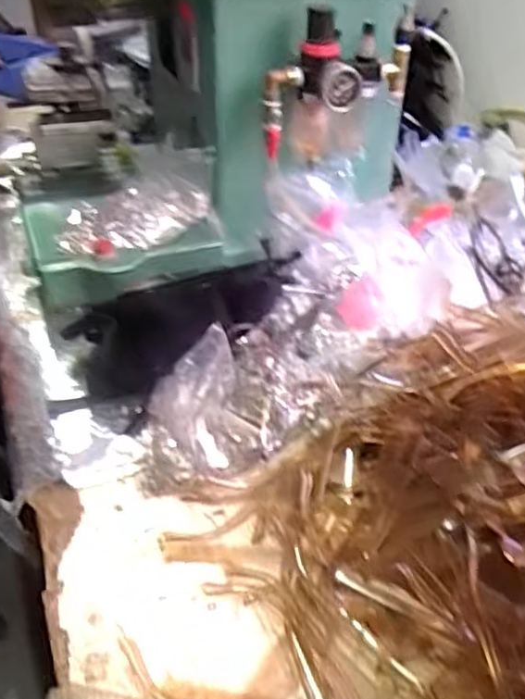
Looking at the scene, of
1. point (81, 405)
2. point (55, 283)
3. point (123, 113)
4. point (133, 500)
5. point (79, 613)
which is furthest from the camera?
point (123, 113)

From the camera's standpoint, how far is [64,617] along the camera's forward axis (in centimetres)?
48.2

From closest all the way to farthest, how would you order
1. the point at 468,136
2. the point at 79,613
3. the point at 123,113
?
the point at 79,613
the point at 123,113
the point at 468,136

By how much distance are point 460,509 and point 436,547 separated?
0.032 metres

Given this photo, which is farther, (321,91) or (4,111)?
(4,111)

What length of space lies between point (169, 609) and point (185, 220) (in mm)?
438

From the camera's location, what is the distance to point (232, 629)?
18.99 inches

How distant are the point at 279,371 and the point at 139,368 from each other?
0.131m

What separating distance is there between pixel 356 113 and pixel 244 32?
0.141m

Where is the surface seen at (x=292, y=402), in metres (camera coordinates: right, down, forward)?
(0.028, 0.049, 0.624)

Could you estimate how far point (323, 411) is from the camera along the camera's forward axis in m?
0.635

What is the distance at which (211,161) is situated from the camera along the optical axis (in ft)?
2.430

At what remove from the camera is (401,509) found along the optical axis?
49.0 centimetres

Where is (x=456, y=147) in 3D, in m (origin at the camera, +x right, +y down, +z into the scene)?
(0.300, -0.313, 1.018)

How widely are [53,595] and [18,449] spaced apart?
157 millimetres

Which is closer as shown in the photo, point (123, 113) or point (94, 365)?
point (94, 365)

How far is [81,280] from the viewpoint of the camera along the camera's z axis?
71.7cm

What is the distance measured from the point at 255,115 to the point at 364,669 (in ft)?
1.747

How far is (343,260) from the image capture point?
2.465ft

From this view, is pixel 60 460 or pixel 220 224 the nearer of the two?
pixel 60 460

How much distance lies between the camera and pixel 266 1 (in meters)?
0.633

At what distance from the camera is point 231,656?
18.41 inches

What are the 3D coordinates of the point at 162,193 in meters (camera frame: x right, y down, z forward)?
(-0.110, -0.175, 0.761)
